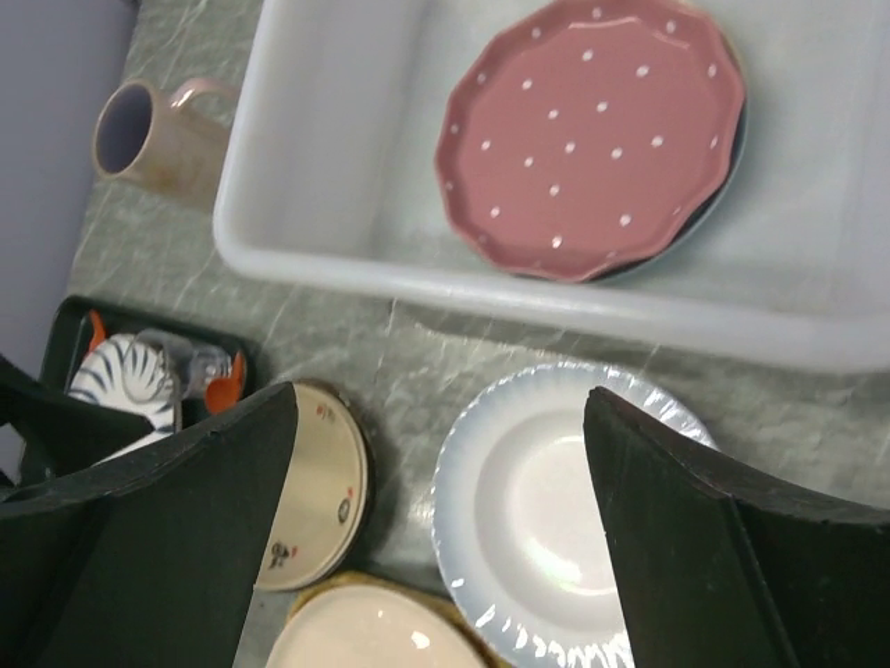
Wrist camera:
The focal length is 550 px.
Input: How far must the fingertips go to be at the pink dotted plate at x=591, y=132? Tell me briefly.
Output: About 26.9cm.
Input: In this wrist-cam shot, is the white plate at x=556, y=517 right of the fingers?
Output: yes
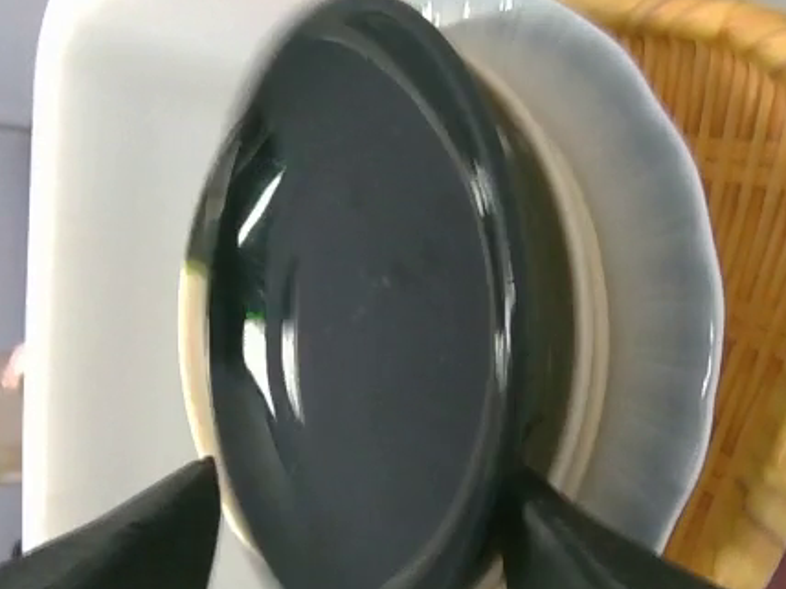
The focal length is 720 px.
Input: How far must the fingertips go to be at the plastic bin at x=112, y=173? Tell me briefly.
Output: About 21.9cm.
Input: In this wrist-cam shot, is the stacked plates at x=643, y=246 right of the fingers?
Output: yes
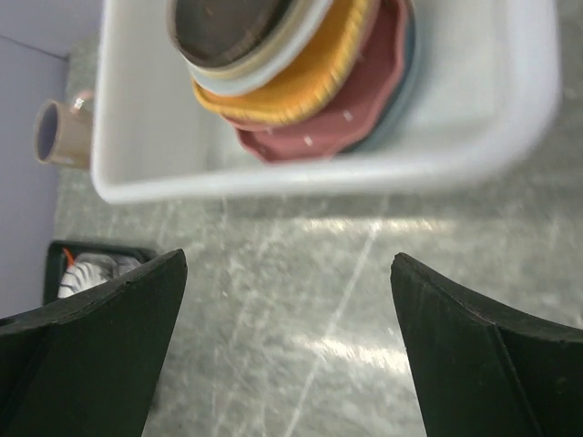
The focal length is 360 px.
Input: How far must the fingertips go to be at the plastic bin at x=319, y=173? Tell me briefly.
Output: About 7.1cm.
